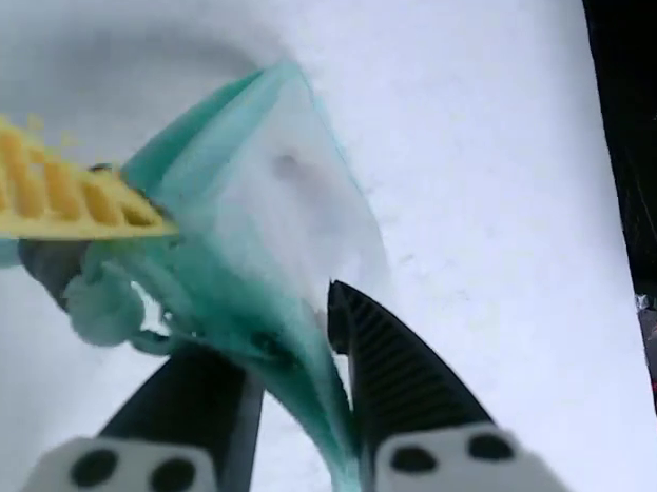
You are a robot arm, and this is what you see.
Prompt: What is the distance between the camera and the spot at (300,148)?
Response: Roughly 10.9 inches

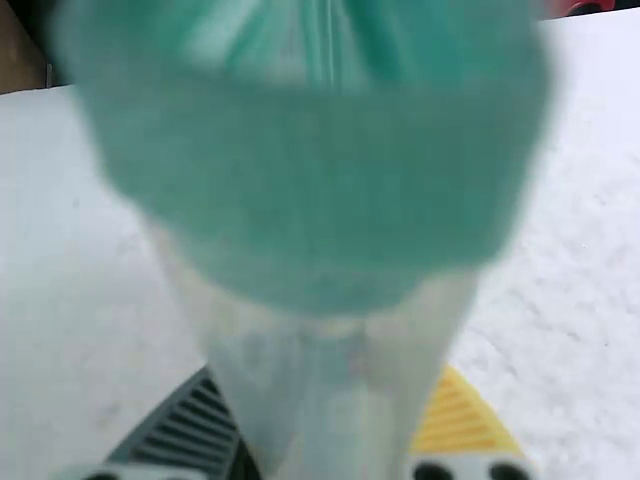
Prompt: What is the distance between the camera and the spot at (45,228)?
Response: Roughly 12.2 inches

